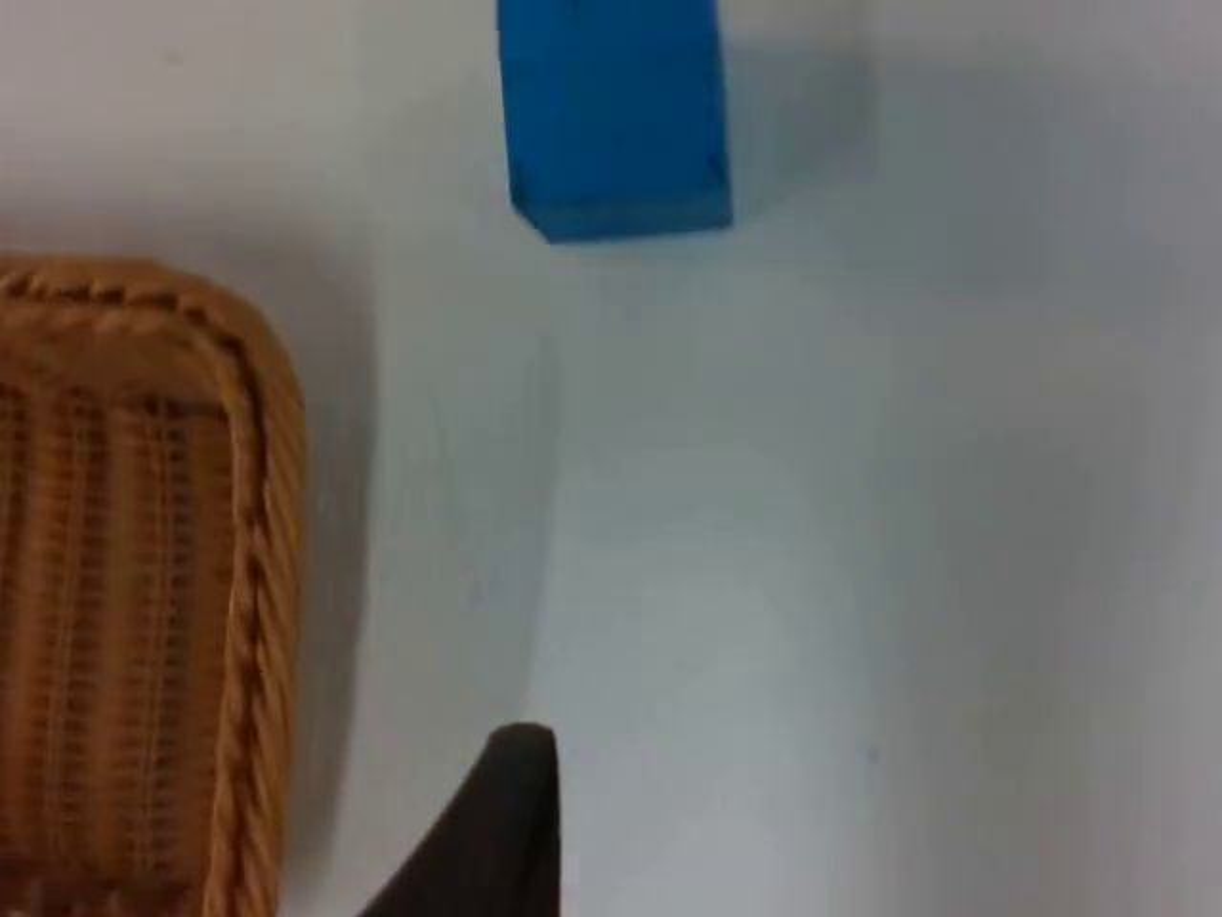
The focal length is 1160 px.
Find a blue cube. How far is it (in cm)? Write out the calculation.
Location: (615, 115)
Edges: (505, 124), (724, 109)
Size in pixels = sqrt((724 - 505)**2 + (124 - 109)**2) = 220 px
Real size ~ 5.0 cm
Distance from the camera = focal length * real size / size in pixels = 1160 * 5.0 / 220 = 26.4 cm
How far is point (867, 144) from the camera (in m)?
0.303
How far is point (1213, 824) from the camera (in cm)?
29.1
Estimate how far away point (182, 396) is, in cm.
31.0
